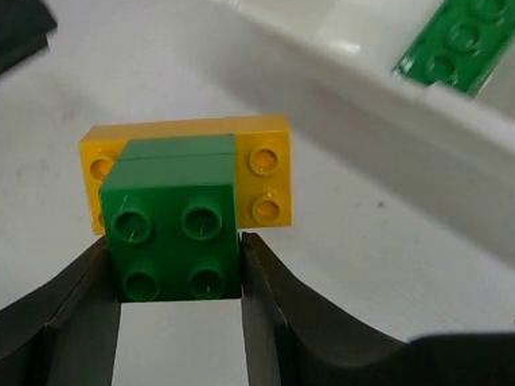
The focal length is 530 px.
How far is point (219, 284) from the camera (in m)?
0.129
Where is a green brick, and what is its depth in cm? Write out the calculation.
Location: (459, 49)
Edge pixels: (442, 5), (504, 51)
Span in pixels = sqrt((504 - 442)**2 + (51 - 5)**2) = 77 px
Real span ~ 3.1 cm
Depth = focal length * real span / span in pixels = 530 * 3.1 / 77 = 21.3 cm
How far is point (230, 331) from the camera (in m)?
0.255
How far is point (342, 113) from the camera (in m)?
0.248
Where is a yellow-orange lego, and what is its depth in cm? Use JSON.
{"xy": [261, 136], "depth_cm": 15.6}
